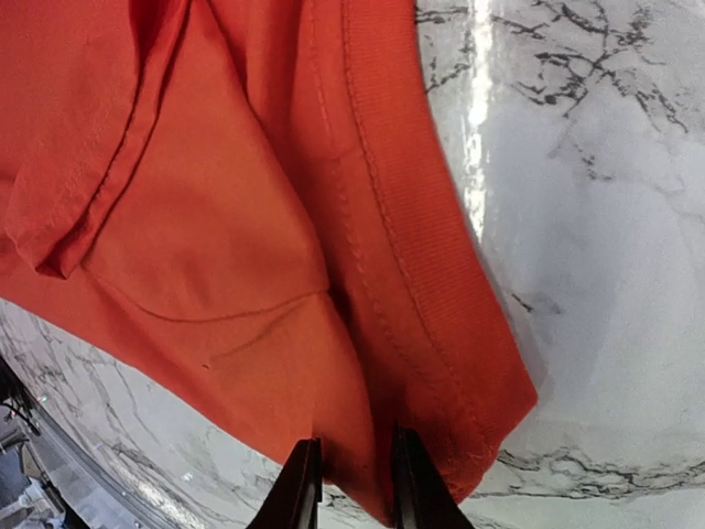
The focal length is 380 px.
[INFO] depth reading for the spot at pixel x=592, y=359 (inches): 3.2
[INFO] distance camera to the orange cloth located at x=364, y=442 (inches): 3.7
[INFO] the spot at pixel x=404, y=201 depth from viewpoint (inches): 3.4
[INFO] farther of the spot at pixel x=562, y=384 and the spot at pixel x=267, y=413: spot at pixel x=267, y=413
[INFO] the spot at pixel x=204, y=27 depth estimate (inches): 3.6
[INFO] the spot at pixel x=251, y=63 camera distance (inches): 3.4
